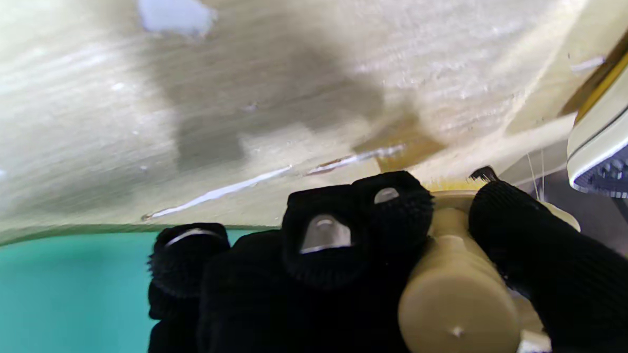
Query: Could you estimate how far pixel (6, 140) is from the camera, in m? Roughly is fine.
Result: 0.07 meters
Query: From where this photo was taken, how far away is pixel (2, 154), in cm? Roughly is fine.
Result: 8 centimeters
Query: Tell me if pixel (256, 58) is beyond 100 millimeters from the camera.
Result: no
